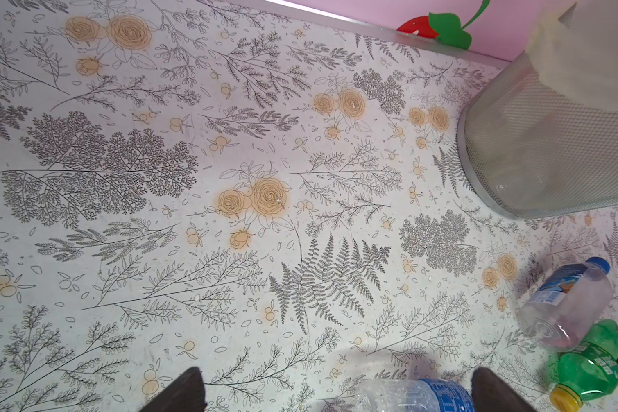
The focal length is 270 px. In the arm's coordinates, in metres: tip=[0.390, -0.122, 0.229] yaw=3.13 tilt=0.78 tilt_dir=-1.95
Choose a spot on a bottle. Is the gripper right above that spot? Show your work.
Bottle: at (563, 309)
Going straight down, the gripper lands at: (274, 324)
Error right in the image ≈ 0.369 m
Error up in the image ≈ 0.010 m
Image right, in the arm's axes = (cos(yaw), sin(yaw)) = (cos(3.13), sin(3.13)) = (-1.000, 0.012)
Image up, in the arm's axes = (-sin(yaw), cos(yaw)) = (-0.012, -1.000)
Move = error right * image right + error up * image up = 0.369 * (-1.000, 0.012) + 0.010 * (-0.012, -1.000) = (-0.369, -0.006) m
Goal = tip + move = (0.390, -0.122) + (-0.369, -0.006) = (0.021, -0.128) m
Distance to move = sqrt((-0.369)^2 + (-0.006)^2) = 0.369 m
Lined up (within 0.02 m)? 0.369 >= 0.02, so no
